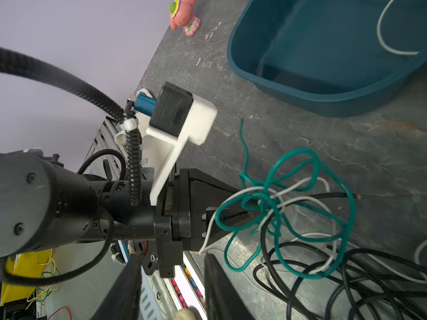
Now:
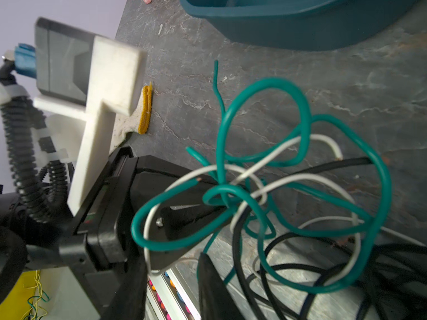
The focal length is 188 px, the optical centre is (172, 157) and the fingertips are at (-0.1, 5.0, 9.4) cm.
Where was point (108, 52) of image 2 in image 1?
[199, 110]
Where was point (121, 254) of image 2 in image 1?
[189, 232]
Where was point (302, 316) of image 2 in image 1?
[292, 292]
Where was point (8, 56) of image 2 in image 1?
[131, 102]
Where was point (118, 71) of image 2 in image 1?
[203, 121]
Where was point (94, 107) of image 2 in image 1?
[183, 139]
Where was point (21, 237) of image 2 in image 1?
[111, 215]
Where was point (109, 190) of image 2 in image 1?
[175, 190]
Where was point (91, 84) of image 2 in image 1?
[184, 126]
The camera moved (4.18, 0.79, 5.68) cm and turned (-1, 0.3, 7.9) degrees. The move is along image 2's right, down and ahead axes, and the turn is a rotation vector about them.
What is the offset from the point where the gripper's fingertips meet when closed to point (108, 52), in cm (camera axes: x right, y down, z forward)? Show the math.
Match in image 1: (199, 110)
Lens distortion: small
With the camera's turn undone = (199, 110) rotated by (1, -0.3, -7.9) degrees = (191, 103)
Parallax in x = 191 - 108 = 83 px
Pixels from centre = 191 - 172 = 19 px
Depth = (focal length × move right - pixels from centre × move ahead) / parallax = (188 × 4.18 - 19 × 5.68) / 83 = (785.84 - 107.92) / 83 = 677.92 / 83 = 8.2 cm
Right of the camera ≈ -2.8 cm
Down from the camera ≈ -4.3 cm
From the fingertips = (right, down, depth) - fingertips = (-2.8, -4.3, 8.2) - (-0.1, 5.0, 9.4) = (-2.7, -9.3, -1.2) cm
Between the fingers? no
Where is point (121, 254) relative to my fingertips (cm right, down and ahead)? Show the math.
Match in image 1: (189, 232)
Lens distortion: small
With the camera's turn undone = (189, 232) rotated by (1, -0.3, -7.9) degrees = (198, 225)
Parallax in x = 198 - 121 = 77 px
Pixels from centre = 198 - 172 = 26 px
Depth = (focal length × move right - pixels from centre × move ahead) / parallax = (188 × 4.18 - 26 × 5.68) / 77 = (785.84 - 147.68) / 77 = 638.16 / 77 = 8.3 cm
Right of the camera ≈ -2.2 cm
Down from the camera ≈ 4.0 cm
From the fingertips = (right, down, depth) - fingertips = (-2.2, 4.0, 8.3) - (-0.1, 5.0, 9.4) = (-2.1, -1.0, -1.1) cm
Between the fingers? maybe
